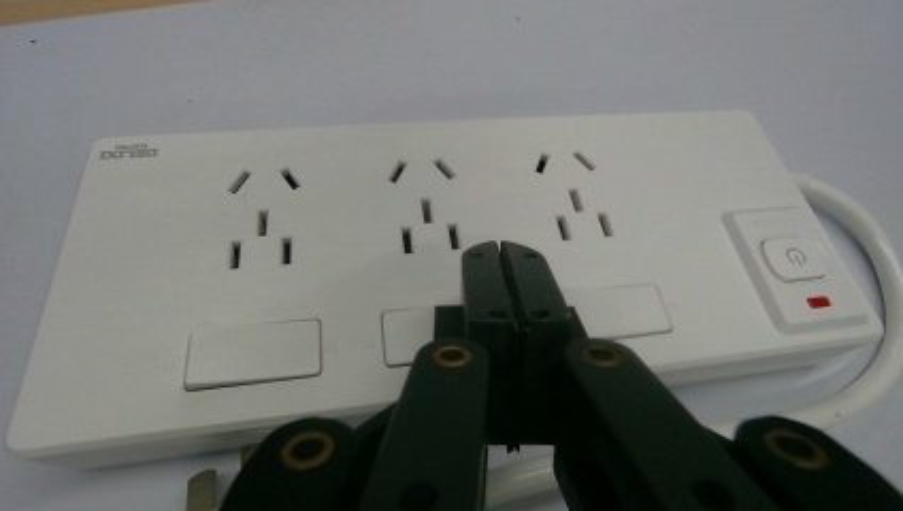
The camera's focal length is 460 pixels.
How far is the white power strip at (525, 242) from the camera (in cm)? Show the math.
True size ≈ 21.0 cm
Endpoints: (46, 311), (805, 202)
Size in pixels = √((805 − 46)² + (311 − 202)²) = 767 px
Depth = focal length × true size / size in pixels = 460 × 21.0 / 767 = 12.6 cm
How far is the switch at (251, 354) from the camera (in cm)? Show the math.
True size ≈ 2.8 cm
Endpoints: (189, 357), (319, 351)
Size in pixels = √((319 − 189)² + (357 − 351)²) = 130 px
Depth = focal length × true size / size in pixels = 460 × 2.8 / 130 = 9.9 cm
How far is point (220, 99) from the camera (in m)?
0.17
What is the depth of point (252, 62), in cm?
18.6
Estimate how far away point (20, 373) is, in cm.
12.3
